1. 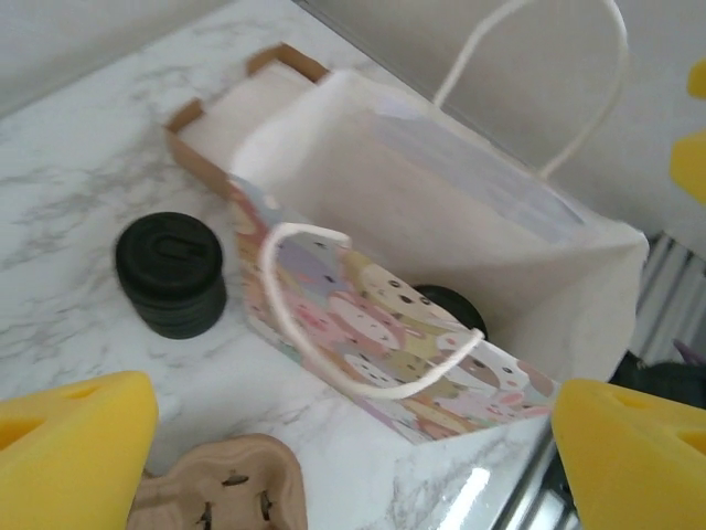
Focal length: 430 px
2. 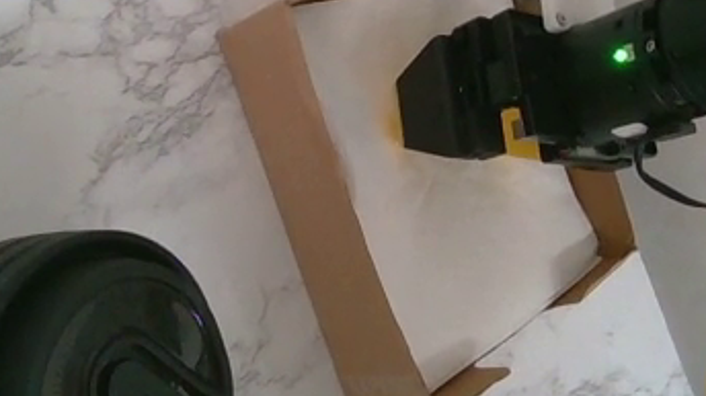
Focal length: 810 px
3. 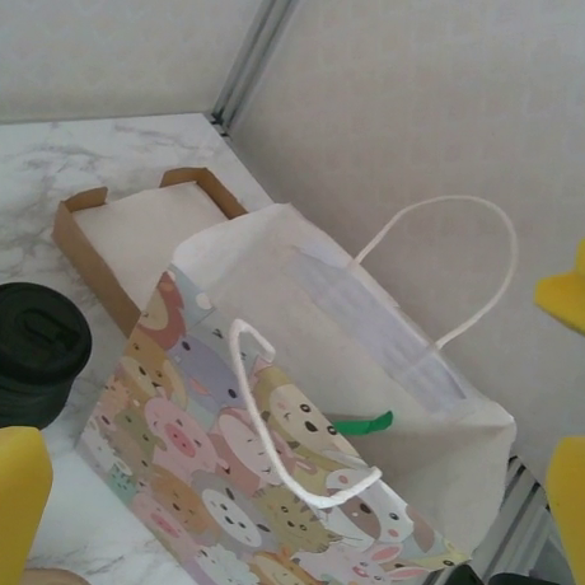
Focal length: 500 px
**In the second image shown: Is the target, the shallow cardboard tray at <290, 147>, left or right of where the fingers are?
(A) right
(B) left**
(B)

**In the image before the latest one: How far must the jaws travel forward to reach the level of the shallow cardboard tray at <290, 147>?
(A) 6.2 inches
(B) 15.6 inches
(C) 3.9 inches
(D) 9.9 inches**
(D)

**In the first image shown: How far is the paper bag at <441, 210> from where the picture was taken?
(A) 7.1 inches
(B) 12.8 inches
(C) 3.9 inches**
(B)

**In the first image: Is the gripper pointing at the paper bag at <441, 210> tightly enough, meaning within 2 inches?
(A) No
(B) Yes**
(A)

